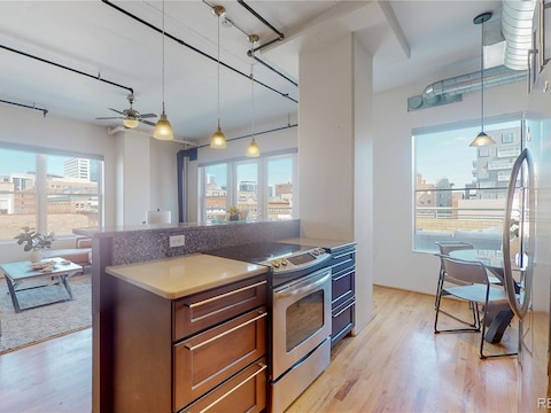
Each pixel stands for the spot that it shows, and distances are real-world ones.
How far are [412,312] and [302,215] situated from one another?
1.77 meters

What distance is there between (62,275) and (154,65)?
3.05m

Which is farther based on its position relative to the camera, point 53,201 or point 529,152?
point 53,201

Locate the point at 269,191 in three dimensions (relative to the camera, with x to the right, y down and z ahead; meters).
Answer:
(-0.19, -0.34, 6.11)

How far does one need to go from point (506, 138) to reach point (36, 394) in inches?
210

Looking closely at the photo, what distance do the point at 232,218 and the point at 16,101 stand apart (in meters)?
4.62

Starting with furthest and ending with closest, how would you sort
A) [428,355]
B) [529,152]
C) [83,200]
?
[83,200] > [428,355] > [529,152]

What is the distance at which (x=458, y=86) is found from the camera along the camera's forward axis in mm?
3591

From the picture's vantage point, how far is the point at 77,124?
5308mm

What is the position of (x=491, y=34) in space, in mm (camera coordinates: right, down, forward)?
(2047, -1650, 2895)

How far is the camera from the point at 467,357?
8.06 ft

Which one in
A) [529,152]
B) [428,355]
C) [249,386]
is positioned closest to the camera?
[529,152]

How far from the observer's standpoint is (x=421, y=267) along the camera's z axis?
412 centimetres

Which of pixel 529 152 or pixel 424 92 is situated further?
pixel 424 92

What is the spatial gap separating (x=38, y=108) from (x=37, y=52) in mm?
2193

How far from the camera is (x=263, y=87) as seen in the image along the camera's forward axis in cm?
426

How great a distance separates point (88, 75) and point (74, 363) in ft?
11.5

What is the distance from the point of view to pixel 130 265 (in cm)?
152

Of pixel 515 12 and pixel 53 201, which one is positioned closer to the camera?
pixel 515 12

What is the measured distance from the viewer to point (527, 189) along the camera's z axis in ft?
3.62

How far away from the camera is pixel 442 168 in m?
4.12

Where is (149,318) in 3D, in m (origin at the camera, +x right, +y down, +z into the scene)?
(-0.61, 0.54, 1.24)

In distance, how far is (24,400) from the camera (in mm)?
1603
